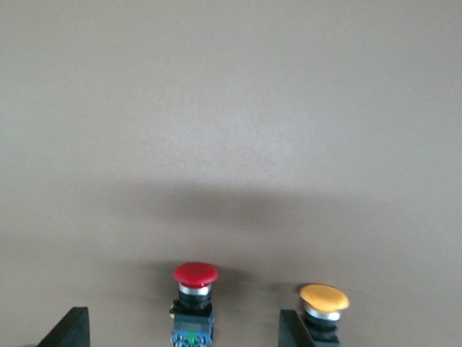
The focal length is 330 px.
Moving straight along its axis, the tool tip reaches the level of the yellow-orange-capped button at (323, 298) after 0.11 m.
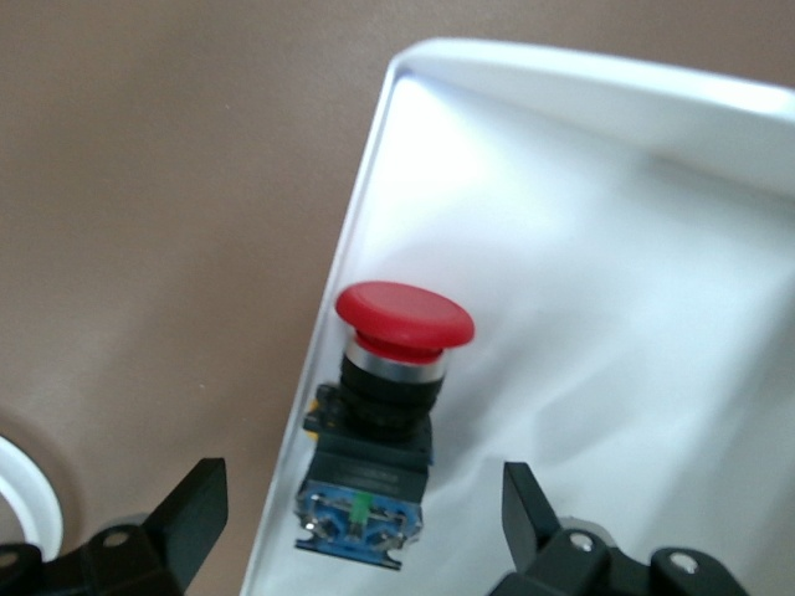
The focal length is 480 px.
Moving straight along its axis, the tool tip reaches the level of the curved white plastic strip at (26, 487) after 0.16 m.
